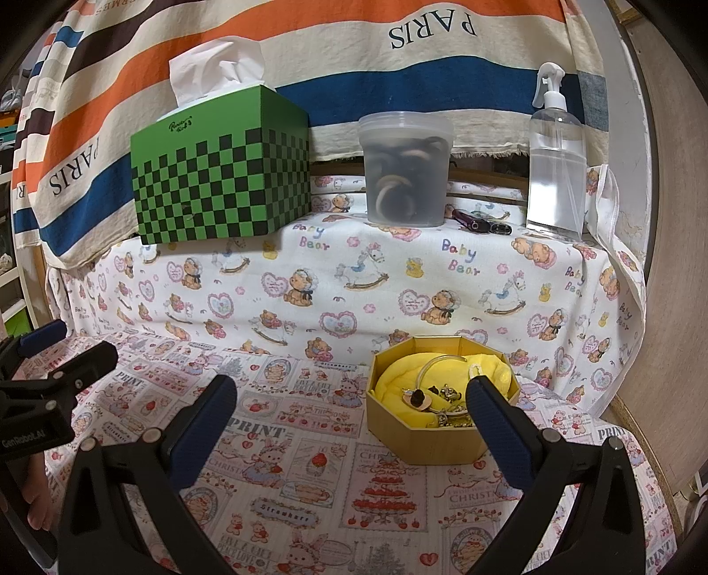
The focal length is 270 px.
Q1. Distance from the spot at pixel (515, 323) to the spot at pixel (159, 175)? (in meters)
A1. Approx. 0.369m.

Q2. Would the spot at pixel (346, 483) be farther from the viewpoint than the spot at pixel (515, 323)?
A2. No.

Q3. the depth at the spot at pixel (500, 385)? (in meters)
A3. Approx. 0.174m.

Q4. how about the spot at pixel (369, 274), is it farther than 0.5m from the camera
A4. No.

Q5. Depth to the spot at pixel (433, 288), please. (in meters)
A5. Approx. 0.229m.

